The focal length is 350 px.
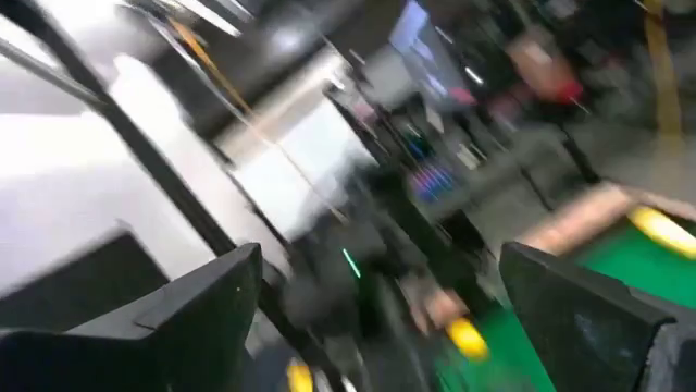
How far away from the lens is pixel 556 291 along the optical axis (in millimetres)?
82

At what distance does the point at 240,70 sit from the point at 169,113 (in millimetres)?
685

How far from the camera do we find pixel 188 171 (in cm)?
268.3

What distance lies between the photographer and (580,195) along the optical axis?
2.502 m

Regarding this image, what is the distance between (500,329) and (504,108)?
222.4 centimetres

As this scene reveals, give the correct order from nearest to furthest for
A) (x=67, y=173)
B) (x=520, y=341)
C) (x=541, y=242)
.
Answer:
(x=520, y=341) → (x=541, y=242) → (x=67, y=173)

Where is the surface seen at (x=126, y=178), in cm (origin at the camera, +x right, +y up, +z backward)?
(-150.0, 12.3, -230.9)

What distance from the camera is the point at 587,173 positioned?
265.6 centimetres

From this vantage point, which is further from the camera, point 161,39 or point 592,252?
point 161,39

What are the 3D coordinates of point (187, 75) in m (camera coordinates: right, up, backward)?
(-1.286, 0.932, -2.708)

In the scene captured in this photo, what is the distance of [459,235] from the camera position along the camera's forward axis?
1116 millimetres

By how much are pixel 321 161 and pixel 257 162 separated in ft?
1.719

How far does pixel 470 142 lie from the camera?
1.232 m

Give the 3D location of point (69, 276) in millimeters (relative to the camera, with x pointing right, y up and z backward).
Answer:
(-1108, -308, -1357)

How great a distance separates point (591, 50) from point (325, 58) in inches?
67.56

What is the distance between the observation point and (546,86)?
1934 millimetres

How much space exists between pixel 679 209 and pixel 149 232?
8.403ft

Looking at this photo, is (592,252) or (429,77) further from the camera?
(429,77)

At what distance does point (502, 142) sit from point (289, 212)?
2.073m

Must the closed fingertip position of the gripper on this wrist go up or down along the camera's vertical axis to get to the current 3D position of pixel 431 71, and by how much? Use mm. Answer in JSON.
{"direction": "up", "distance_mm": 426}

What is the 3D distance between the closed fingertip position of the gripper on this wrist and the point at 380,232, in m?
0.248

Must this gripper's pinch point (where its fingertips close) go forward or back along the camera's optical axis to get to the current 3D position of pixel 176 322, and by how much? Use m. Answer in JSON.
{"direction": "back", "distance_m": 0.046}

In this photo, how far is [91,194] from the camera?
209.5cm

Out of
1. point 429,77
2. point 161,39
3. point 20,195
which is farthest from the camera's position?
point 161,39

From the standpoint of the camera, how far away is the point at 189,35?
2631 mm

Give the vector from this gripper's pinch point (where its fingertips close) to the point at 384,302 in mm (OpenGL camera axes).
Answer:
(16, -73, -198)

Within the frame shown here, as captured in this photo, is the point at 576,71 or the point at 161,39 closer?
the point at 576,71
